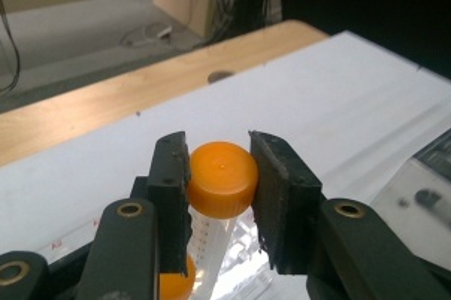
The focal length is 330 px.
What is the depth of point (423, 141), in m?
0.356
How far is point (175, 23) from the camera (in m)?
2.075
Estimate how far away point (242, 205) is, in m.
0.094
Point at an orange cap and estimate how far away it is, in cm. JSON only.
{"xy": [221, 187], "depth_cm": 9.2}
